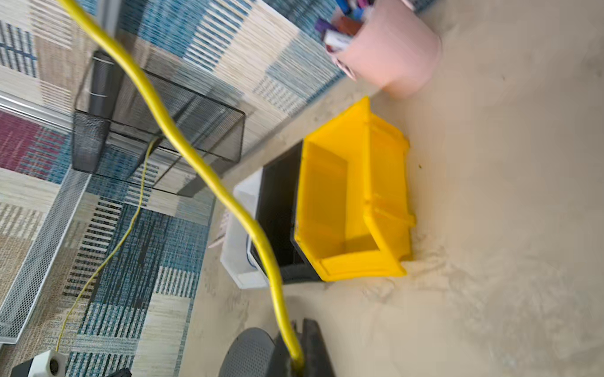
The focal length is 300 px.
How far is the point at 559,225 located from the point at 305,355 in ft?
0.825

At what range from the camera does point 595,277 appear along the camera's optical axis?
0.212 metres

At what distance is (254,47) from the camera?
1.832ft

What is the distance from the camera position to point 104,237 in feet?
2.720

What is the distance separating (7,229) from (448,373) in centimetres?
94.4

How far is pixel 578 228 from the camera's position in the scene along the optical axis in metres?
0.225

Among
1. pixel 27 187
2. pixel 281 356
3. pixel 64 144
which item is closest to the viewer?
pixel 281 356

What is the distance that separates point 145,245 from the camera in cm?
88.3

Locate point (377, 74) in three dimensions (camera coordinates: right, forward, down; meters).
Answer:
(0.094, 0.367, -0.134)

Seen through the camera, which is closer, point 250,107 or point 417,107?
point 417,107

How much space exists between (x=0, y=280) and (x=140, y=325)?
32.3cm

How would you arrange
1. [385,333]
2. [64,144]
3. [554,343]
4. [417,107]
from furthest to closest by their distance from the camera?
[64,144], [417,107], [385,333], [554,343]

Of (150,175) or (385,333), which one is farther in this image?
(150,175)

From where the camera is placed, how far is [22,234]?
0.731 meters

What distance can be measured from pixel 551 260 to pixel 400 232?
124 mm

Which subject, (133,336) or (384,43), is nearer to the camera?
(384,43)

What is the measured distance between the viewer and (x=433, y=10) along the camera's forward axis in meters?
0.401

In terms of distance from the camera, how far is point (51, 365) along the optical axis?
39.6 cm

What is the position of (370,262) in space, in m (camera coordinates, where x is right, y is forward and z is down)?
(0.072, 0.325, 0.073)

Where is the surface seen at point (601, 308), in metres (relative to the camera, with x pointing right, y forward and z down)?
(0.199, 0.206, 0.074)

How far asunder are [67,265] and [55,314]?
0.106 m

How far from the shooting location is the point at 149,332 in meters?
0.840

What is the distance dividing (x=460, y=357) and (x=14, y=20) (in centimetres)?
83.4
